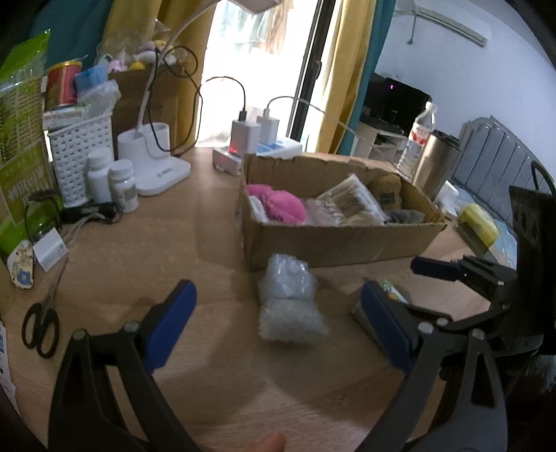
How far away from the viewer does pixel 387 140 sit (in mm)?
1365

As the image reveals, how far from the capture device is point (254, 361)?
0.138 meters

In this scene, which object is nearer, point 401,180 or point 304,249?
point 304,249

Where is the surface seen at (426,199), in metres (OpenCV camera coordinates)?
(0.228, -0.039, 0.264)

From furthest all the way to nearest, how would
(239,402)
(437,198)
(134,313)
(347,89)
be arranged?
(347,89) > (437,198) > (134,313) > (239,402)

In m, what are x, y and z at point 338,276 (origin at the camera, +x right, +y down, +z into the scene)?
(0.067, 0.055, 0.218)

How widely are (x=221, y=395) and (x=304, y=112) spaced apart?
1362mm

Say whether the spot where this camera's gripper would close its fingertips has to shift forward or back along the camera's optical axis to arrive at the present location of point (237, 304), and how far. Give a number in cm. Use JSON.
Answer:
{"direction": "forward", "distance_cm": 4.3}

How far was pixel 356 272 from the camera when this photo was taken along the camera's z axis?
0.226 meters

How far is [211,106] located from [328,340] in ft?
6.962

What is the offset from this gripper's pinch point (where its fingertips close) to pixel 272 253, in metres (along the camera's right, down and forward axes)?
(-0.003, -0.011, 0.048)

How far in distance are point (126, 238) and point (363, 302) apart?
0.772ft

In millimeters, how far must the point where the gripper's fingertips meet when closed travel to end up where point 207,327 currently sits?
76

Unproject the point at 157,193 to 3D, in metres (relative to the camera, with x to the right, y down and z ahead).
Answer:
(-0.165, -0.044, 0.260)

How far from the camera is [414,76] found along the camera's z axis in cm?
134.6

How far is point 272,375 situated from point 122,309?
0.137 meters

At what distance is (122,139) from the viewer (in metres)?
0.226

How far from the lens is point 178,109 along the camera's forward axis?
393 mm

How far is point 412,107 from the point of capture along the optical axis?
1357 millimetres

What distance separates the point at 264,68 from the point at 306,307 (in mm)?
1767

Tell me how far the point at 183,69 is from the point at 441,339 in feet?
1.318

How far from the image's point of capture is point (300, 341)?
14.4 cm

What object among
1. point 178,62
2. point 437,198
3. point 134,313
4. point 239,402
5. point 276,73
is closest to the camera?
point 239,402

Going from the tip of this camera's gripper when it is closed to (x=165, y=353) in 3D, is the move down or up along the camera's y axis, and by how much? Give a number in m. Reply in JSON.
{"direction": "down", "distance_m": 0.020}

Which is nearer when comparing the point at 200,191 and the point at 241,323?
the point at 241,323

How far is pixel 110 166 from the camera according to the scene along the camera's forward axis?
0.188 meters

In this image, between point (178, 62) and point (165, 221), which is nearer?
point (165, 221)
